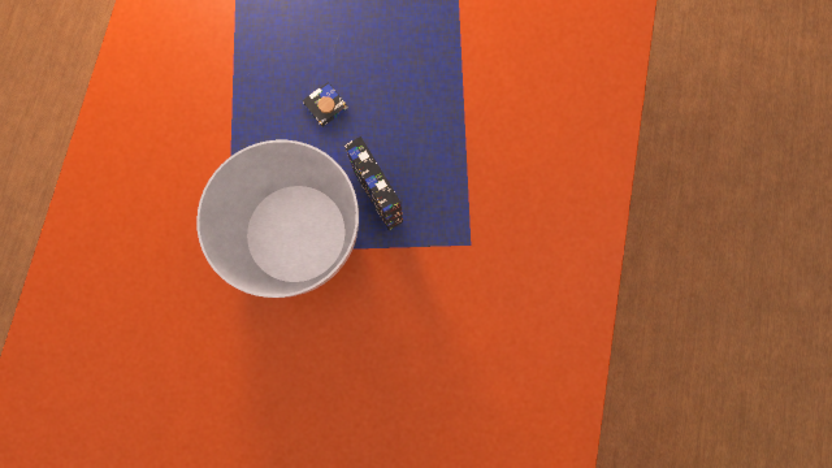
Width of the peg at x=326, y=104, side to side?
1.2 in

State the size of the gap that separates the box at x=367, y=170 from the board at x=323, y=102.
4.3 in

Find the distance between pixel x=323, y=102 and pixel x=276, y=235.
10.2 in

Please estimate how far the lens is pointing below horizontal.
79°

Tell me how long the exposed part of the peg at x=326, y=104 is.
0.3 in

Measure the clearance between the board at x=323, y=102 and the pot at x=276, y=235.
4.0 in

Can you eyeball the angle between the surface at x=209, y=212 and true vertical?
7°

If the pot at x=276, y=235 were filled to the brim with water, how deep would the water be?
5.4 in

